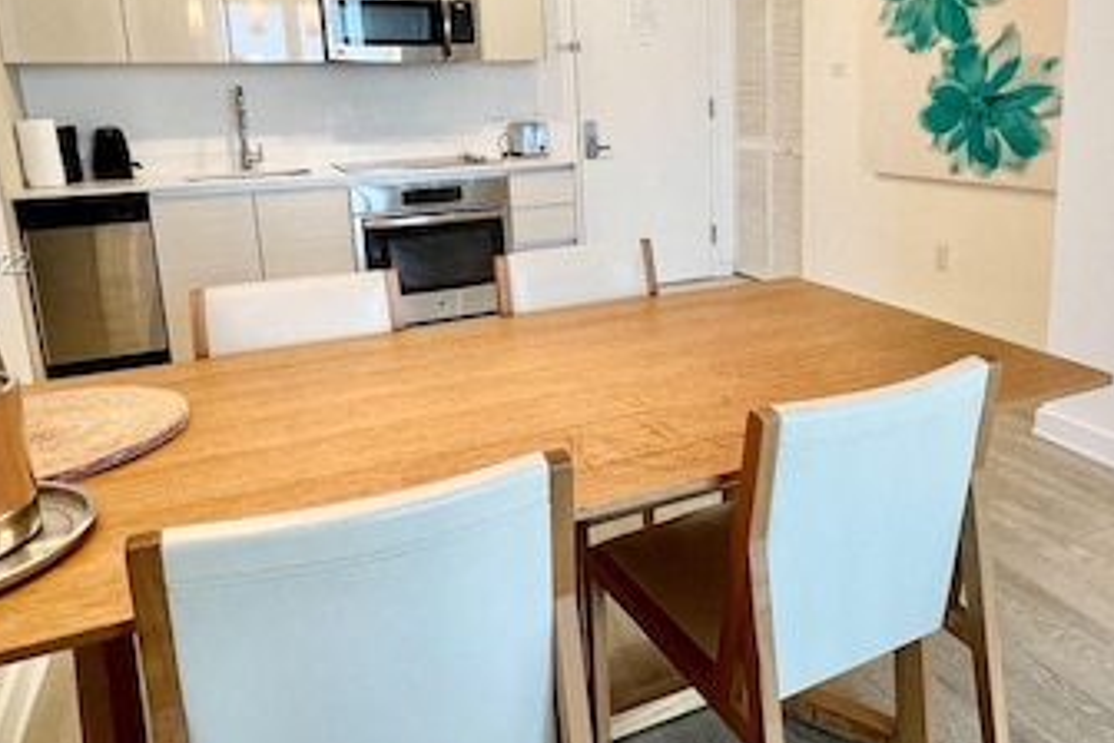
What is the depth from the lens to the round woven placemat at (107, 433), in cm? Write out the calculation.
Edge pixels: (25, 424), (188, 421)
Actual size across the view ≈ 23.3 cm
Size in pixels = sqrt((188 - 25)^2 + (424 - 421)^2) = 163 px
Focal length ≈ 850 px
Depth = focal length * actual size / size in pixels = 850 * 23.3 / 163 = 121.5 cm
